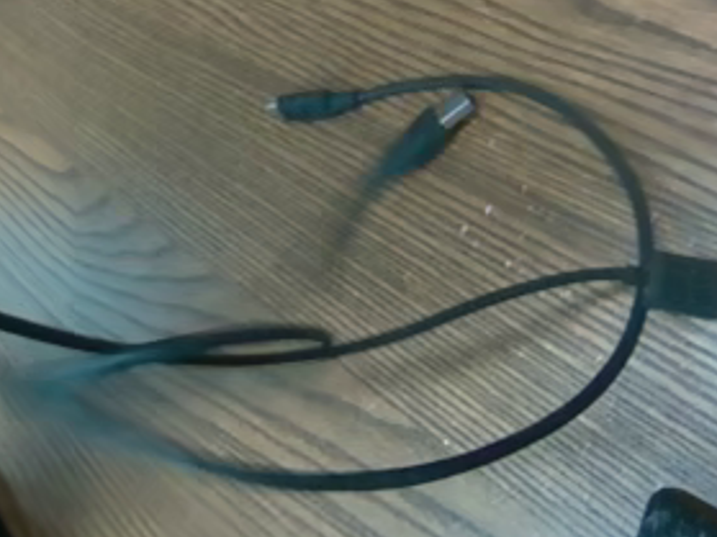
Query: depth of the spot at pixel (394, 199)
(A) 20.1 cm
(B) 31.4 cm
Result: B
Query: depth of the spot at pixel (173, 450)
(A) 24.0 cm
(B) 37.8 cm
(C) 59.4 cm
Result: B
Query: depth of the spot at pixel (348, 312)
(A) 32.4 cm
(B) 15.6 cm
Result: A
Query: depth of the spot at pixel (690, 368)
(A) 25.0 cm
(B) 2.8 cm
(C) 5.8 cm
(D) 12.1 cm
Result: A
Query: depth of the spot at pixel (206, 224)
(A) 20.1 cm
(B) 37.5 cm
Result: B
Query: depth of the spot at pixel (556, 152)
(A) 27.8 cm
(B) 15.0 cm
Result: A
